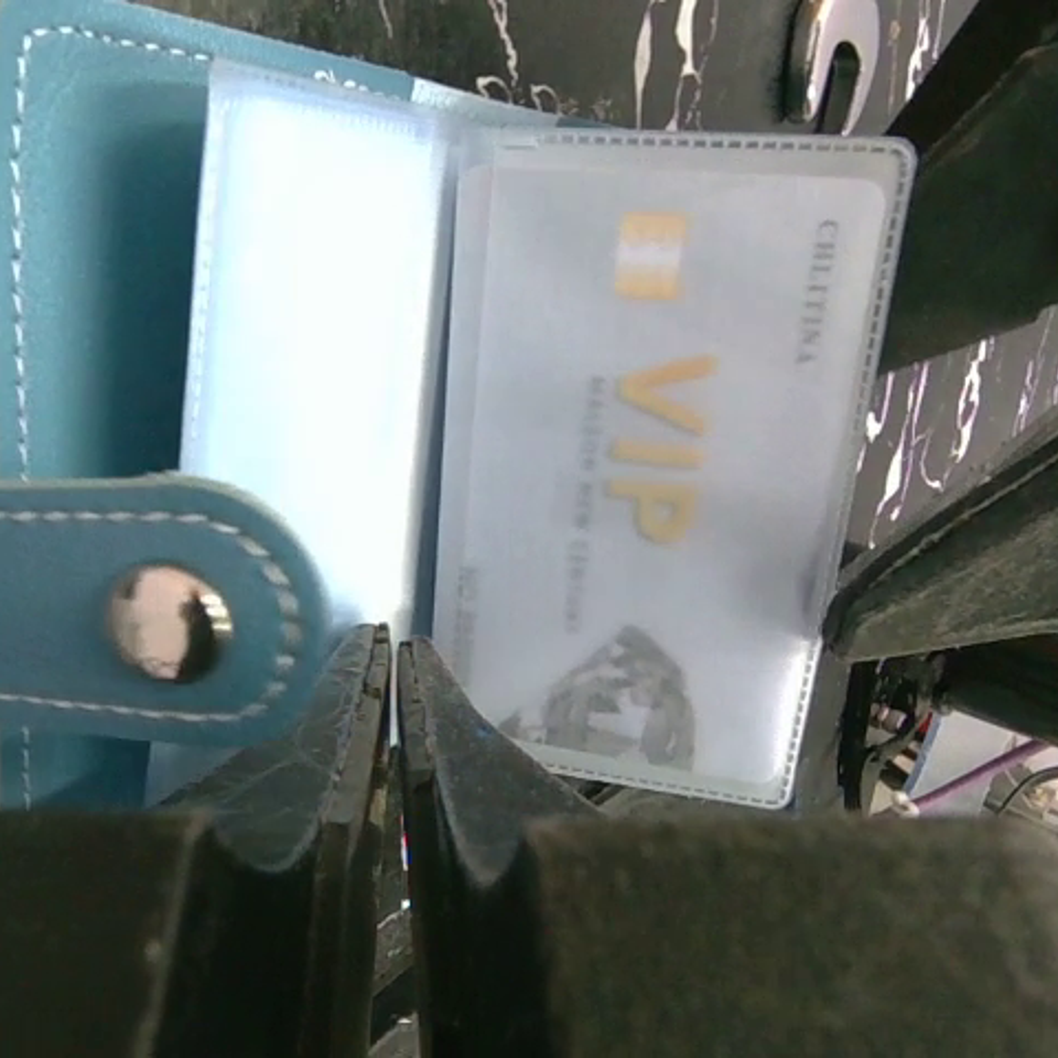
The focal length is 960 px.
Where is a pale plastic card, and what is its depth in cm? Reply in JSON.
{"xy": [671, 258], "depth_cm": 12.9}
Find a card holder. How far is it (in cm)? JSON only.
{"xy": [40, 501], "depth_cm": 8.4}
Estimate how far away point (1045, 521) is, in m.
0.11
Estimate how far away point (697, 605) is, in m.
0.14
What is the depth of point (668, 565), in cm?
13.7
